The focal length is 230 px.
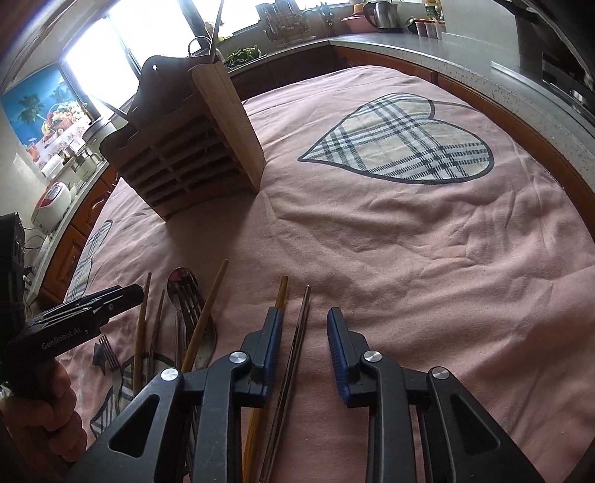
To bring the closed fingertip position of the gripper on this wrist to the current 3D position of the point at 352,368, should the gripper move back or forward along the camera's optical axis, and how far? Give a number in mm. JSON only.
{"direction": "back", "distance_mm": 58}

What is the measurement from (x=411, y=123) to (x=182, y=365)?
12.05 inches

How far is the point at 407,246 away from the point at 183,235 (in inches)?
8.24

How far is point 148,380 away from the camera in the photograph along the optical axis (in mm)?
135

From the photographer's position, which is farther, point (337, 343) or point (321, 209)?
point (321, 209)

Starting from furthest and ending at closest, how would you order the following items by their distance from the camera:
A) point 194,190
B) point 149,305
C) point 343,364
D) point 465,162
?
point 194,190 → point 149,305 → point 465,162 → point 343,364

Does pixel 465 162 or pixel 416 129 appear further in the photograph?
pixel 416 129

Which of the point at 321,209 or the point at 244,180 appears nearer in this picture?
the point at 321,209

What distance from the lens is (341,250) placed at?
15.0 cm

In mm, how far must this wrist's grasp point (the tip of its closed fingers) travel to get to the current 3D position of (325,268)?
35

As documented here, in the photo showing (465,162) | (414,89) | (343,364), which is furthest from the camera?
(414,89)

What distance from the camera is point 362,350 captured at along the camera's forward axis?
8.4cm

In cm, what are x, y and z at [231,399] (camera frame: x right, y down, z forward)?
(-2.1, 4.3, 5.6)

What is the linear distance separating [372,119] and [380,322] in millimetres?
236

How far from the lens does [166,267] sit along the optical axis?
19.9 cm

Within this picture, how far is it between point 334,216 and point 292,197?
0.162 ft

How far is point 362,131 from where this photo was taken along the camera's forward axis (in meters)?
0.223

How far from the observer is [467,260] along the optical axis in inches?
4.38

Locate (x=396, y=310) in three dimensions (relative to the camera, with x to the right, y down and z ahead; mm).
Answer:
(49, 29, 111)

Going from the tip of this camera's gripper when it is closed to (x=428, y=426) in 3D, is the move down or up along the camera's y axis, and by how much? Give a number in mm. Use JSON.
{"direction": "down", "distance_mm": 17}

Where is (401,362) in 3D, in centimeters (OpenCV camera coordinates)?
(4.9, 5.3, 9.7)

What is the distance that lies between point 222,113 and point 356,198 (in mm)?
136

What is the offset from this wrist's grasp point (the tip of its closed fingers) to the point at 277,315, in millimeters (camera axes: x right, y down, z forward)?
(-13, -7, -20)

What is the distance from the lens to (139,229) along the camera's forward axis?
0.270 meters

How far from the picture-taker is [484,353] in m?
0.077

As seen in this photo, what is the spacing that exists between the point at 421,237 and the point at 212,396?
141 millimetres

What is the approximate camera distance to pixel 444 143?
17.0 cm
